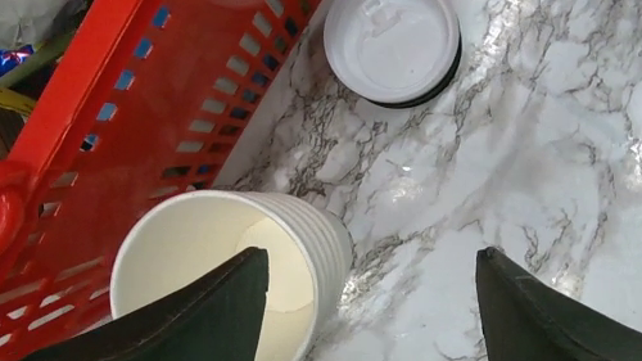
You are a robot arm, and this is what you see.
**To put the red basket near [194, 49] at the image centre by turning the camera, should the camera turn left or right?**
Left.

**Of right or left, which half of the picture lacks the part of the red basket near [194, 49]?**
Right.

**Of the gripper's right or left sides in the wrist camera view, which one lacks the top cup near [189, 261]?**
Right.

